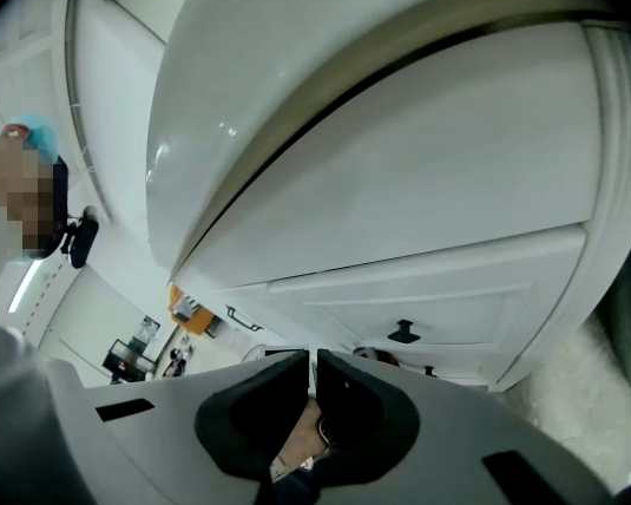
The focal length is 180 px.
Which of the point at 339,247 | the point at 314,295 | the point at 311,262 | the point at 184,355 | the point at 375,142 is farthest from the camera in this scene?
the point at 184,355

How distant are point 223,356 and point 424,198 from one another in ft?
6.065

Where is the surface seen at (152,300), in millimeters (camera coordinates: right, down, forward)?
(-3139, 869, 2657)

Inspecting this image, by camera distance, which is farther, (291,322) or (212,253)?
(291,322)

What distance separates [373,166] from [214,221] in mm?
155

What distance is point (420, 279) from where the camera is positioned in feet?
0.377

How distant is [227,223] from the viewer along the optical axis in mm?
161

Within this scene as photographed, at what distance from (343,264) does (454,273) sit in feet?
0.262

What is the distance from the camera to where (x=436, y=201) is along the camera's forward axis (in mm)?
78

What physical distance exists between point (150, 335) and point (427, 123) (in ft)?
14.899

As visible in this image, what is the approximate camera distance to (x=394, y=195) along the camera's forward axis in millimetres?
86

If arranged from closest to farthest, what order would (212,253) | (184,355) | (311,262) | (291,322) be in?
(311,262) < (212,253) < (291,322) < (184,355)

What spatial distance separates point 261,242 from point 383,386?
144mm

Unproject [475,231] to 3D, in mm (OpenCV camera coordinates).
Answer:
(86, -13, 78)

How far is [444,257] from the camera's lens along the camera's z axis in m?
0.098

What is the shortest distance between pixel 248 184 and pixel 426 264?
13.0 cm

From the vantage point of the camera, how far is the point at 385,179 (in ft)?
0.270

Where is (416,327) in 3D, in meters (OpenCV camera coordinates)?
(0.117, 0.084, 0.180)

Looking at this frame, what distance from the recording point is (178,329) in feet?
9.176

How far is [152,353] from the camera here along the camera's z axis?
8.374ft

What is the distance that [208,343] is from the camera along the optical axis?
1683 millimetres

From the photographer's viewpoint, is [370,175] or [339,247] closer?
[370,175]

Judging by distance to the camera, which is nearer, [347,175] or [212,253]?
[347,175]
